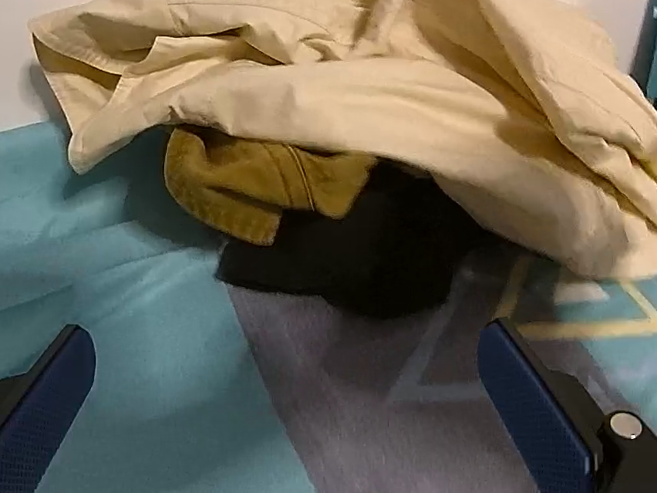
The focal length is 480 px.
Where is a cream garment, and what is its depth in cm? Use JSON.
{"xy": [451, 71], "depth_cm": 22.2}
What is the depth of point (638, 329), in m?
0.234
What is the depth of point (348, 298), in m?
0.256
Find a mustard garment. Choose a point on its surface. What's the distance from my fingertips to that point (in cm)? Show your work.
Where the fingertips would meet: at (276, 311), depth ≈ 13.1 cm
Mustard garment: at (237, 186), depth ≈ 18.8 cm
Ahead = object depth - fingertip depth = 18.8 - 13.1 = 5.7 cm
Right of the fingertips ≈ -1.6 cm
Down from the fingertips ≈ -3.5 cm
Distance = sqrt(ahead^2 + right^2 + down^2) = sqrt(5.7^2 + (-1.6)^2 + (-3.5)^2) = 6.9 cm
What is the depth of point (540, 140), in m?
0.227
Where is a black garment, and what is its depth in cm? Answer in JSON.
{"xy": [391, 259], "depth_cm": 23.1}
